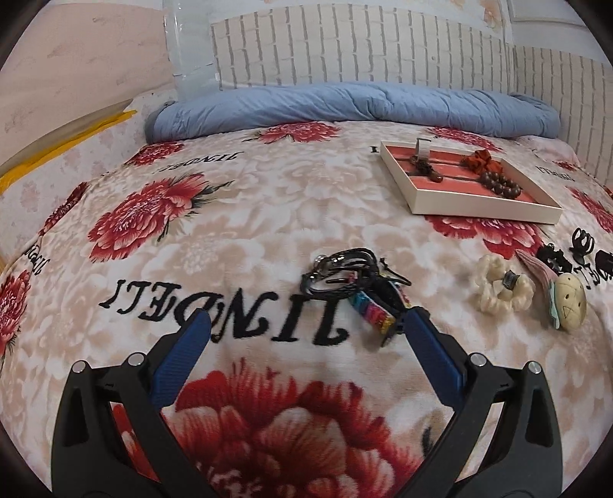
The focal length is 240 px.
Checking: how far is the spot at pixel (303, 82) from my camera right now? Roughly 40.9 inches.
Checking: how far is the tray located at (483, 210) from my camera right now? Roughly 10.2 inches.
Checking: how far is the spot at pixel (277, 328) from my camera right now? Roughly 6.9 inches.
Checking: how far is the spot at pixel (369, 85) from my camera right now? Roughly 30.5 inches.
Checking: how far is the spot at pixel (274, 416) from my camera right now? Roughly 4.6 inches.
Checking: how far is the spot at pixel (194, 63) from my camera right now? Roughly 36.1 inches.
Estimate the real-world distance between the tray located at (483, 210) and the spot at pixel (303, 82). Roughly 45.2 inches.
